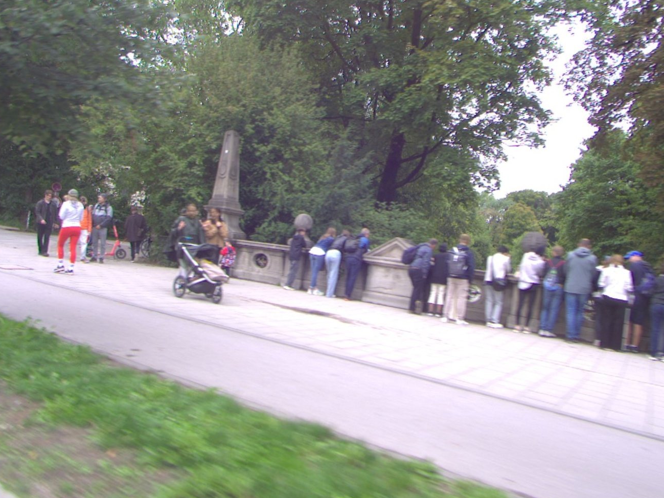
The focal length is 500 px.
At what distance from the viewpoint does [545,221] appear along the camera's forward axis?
258 ft

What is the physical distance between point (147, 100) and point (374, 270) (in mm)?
7161

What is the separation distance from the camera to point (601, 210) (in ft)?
141

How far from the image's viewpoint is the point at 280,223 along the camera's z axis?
49.4ft

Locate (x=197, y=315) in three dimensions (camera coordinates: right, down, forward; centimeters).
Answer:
(-195, 93, 737)

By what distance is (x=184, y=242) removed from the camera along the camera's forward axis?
975cm

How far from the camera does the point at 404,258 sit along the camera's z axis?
10.9 m

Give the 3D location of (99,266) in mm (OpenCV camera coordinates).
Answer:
(-6328, 449, 13918)

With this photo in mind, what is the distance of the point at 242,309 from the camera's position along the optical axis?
28.7 feet

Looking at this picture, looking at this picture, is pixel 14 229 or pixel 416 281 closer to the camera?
pixel 416 281

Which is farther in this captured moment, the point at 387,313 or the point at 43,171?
the point at 43,171

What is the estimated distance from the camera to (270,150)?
14683 millimetres

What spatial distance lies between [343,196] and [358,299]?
3.12 meters

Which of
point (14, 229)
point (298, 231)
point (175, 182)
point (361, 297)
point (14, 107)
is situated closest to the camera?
point (14, 107)

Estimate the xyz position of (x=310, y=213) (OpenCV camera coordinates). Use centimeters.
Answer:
(-65, -100, 1498)

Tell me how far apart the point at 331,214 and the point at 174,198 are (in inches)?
213

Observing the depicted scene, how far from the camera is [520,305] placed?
992 centimetres

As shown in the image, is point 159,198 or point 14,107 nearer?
point 14,107

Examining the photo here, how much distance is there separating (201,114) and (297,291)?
20.0 feet

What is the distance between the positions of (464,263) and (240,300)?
14.5ft

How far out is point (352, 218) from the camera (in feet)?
49.9

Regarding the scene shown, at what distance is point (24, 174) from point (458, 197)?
74.9ft

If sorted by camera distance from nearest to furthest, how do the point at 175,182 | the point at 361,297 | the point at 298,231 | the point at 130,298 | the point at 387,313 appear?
the point at 130,298, the point at 387,313, the point at 361,297, the point at 298,231, the point at 175,182
